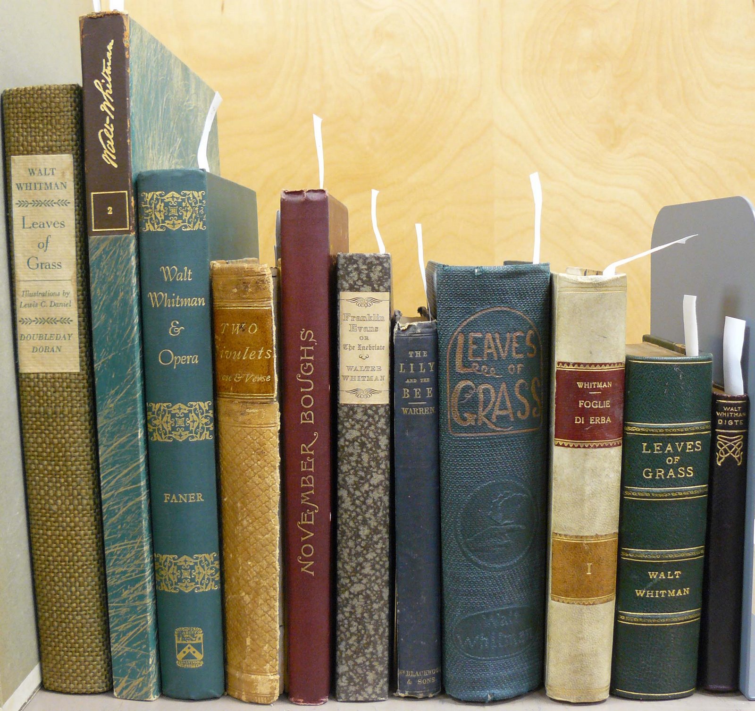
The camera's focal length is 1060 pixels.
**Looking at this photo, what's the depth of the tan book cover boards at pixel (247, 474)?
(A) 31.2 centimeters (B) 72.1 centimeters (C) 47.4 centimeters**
C

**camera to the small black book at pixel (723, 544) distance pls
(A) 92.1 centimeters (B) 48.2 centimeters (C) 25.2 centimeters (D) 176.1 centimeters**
B

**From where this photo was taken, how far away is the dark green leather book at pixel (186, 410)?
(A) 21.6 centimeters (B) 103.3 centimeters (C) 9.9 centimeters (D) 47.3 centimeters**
D

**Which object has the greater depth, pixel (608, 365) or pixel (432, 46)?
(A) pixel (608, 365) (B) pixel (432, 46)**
B

